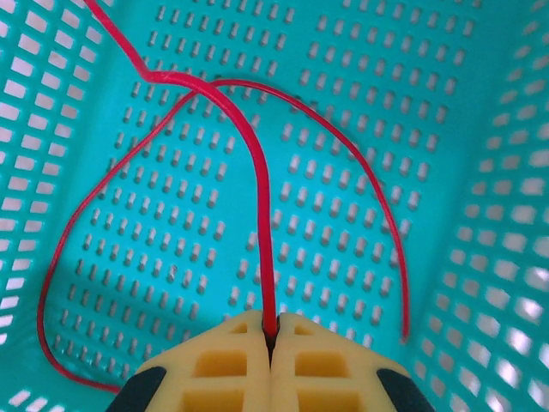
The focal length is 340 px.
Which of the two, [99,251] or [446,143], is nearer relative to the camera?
[446,143]

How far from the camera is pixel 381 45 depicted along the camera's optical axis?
0.563 ft

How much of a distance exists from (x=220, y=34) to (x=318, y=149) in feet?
0.273

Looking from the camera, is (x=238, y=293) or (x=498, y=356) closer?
(x=498, y=356)

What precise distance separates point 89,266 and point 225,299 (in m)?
0.081

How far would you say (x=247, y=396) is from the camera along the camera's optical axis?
5.6 cm

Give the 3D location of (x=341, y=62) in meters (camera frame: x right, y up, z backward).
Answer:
(0.038, 0.076, -0.175)

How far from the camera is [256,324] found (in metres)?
0.084

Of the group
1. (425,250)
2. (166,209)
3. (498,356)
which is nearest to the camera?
(498,356)

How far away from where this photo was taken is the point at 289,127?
0.586 ft

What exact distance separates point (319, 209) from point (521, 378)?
4.06 inches

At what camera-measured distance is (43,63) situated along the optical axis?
157mm

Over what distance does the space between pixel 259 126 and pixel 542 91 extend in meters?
0.122

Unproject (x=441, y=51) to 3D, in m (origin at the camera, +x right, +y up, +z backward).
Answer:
(0.088, 0.080, -0.170)

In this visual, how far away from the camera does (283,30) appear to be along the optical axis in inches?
7.05

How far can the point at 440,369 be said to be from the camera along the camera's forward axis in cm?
13.7

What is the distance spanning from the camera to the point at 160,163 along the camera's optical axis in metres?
0.186

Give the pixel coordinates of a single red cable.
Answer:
[262,215]

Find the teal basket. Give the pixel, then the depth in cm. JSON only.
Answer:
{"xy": [480, 258], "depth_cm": 13.4}
